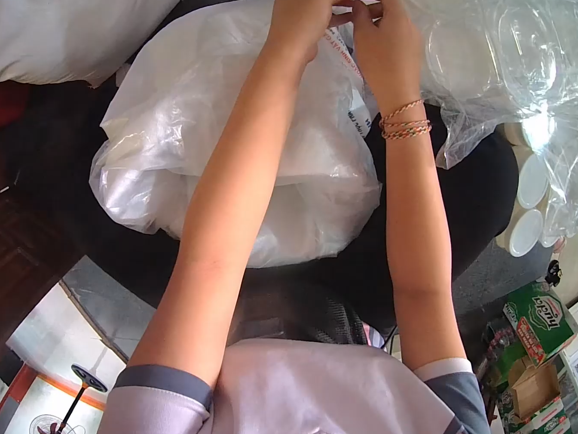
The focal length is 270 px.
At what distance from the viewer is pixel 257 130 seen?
21.4 cm

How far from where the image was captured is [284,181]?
0.280 metres

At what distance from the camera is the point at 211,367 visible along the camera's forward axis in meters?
0.187

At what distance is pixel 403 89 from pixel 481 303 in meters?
1.206

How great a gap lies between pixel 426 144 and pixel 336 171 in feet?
0.323

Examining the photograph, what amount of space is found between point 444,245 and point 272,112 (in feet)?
0.716

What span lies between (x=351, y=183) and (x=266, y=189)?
0.094 meters

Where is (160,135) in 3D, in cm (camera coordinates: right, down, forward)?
(-11.8, -7.6, 21.6)

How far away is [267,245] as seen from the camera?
38.8 cm

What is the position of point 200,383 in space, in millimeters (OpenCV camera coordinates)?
(-65, 127, 163)

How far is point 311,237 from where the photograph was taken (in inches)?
15.65

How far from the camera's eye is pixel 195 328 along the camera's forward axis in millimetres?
189

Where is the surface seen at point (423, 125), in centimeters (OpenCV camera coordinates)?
(12.6, -8.4, 21.2)

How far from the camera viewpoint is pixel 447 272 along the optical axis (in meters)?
0.251

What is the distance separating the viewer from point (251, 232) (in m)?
0.265

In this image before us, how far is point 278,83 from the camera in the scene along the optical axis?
0.205 m
